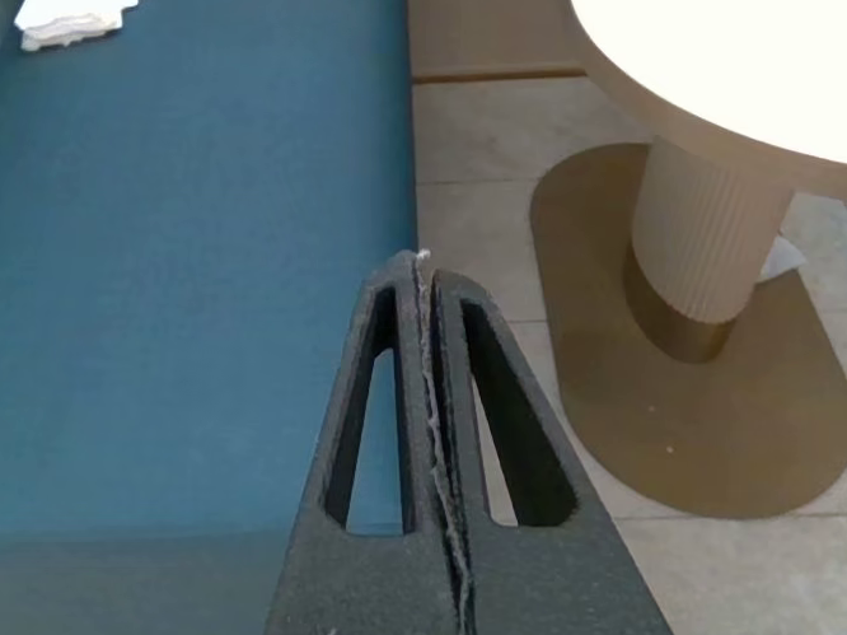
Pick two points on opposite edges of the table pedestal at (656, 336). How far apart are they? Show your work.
Physical size ≈ 40.4 cm
Opposite edges: (556, 357), (813, 305)
Size in the image = √((813 - 556)² + (357 - 305)²) = 262 px
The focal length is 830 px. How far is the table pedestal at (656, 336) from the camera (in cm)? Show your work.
Depth = focal length · physical size / size in the image = 830 · 40.4 / 262 = 128.0 cm
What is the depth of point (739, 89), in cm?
38.9
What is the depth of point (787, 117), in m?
0.374
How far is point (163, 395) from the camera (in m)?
0.656
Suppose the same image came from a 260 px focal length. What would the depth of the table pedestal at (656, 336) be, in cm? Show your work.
Depth = focal length · physical size / size in the image = 260 · 40.4 / 262 = 40.1 cm
